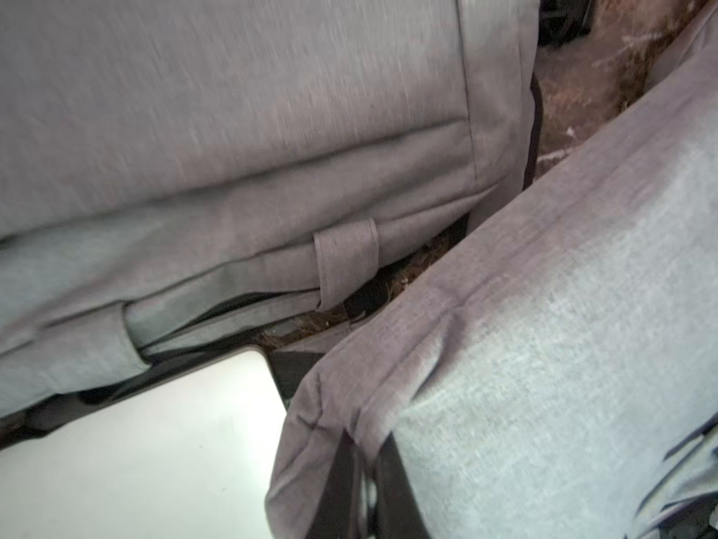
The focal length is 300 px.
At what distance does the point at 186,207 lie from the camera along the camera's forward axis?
153 mm

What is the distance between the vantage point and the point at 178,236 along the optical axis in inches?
6.01

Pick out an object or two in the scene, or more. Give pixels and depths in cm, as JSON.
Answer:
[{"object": "silver laptop", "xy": [131, 443], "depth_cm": 18.3}, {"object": "grey laptop bag", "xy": [598, 280], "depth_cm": 9.1}]

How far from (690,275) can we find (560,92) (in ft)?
0.63

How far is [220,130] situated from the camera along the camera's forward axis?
0.453 ft

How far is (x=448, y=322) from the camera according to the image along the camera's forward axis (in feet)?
0.29

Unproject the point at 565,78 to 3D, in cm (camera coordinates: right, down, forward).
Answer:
(16.5, -14.3, 23.4)

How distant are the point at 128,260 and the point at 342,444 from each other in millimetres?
137

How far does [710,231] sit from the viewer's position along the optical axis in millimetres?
105

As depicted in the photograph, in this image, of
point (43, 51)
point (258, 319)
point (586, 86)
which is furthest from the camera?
point (586, 86)

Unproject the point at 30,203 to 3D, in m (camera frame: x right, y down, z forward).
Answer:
(-0.137, -0.026, 0.131)

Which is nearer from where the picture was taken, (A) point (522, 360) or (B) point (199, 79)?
(A) point (522, 360)

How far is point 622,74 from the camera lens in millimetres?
246

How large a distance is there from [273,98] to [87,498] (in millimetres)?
238

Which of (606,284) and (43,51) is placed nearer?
(606,284)

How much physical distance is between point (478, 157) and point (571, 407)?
130 mm

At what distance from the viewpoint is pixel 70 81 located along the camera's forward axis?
125 millimetres

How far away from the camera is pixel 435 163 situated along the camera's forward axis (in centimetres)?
16.8
